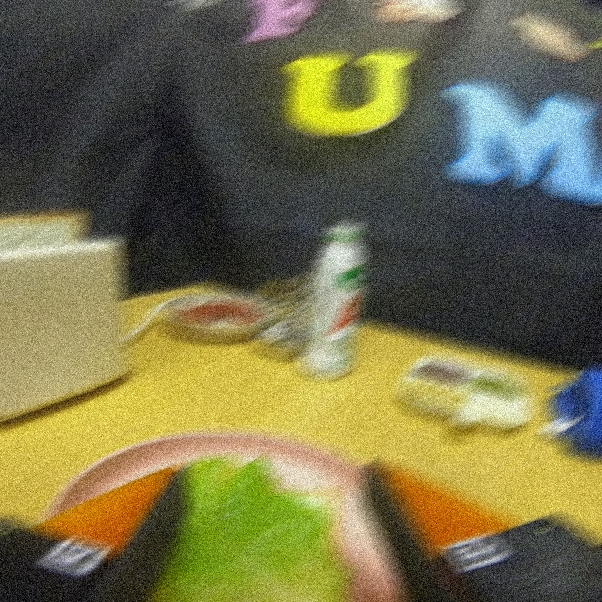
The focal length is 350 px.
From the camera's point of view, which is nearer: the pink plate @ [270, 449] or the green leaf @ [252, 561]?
green leaf
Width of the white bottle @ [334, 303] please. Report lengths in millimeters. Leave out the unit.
60
